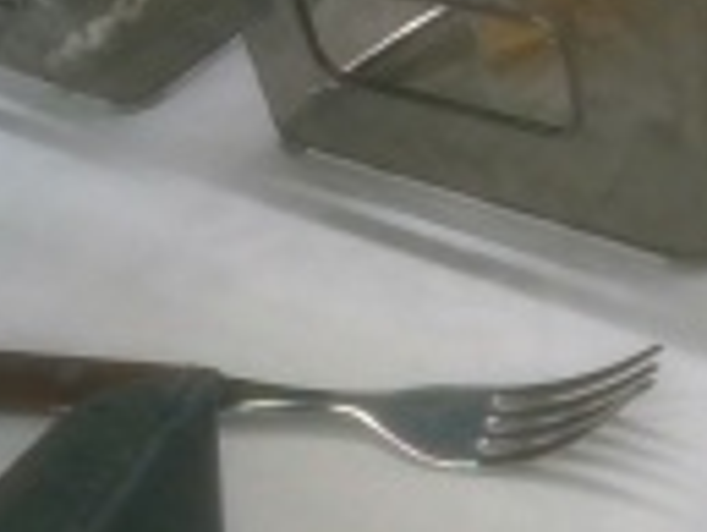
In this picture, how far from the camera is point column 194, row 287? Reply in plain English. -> From the lens, point column 194, row 287 is about 32.6 centimetres away.
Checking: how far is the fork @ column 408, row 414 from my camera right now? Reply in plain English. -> The estimated depth of the fork @ column 408, row 414 from the camera is 26.6 centimetres.
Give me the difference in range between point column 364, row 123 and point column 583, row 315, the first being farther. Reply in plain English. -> Point column 364, row 123 sits deeper in the scene than point column 583, row 315, by 5.3 centimetres.
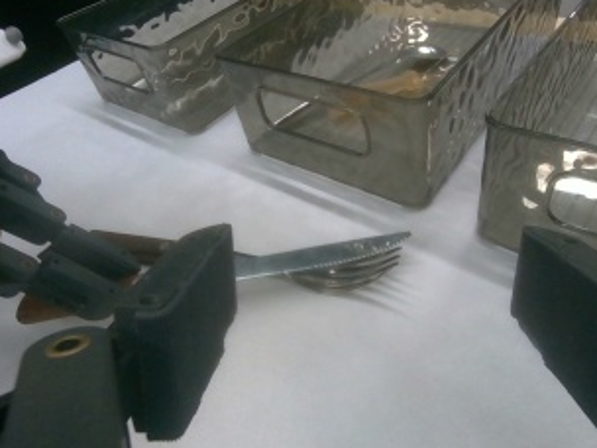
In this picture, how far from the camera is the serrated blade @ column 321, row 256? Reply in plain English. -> From the lens, the serrated blade @ column 321, row 256 is about 23.1 centimetres away.
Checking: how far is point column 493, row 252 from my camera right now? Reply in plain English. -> The estimated depth of point column 493, row 252 from the camera is 22.3 centimetres.
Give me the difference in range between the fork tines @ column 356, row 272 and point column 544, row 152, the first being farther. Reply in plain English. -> The fork tines @ column 356, row 272 sits deeper in the scene than point column 544, row 152, by 6.3 centimetres.
